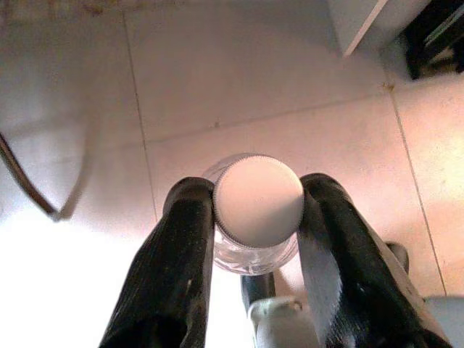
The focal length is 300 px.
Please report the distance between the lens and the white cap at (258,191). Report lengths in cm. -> 8.9cm.
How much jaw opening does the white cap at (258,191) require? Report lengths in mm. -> Around 27mm across.
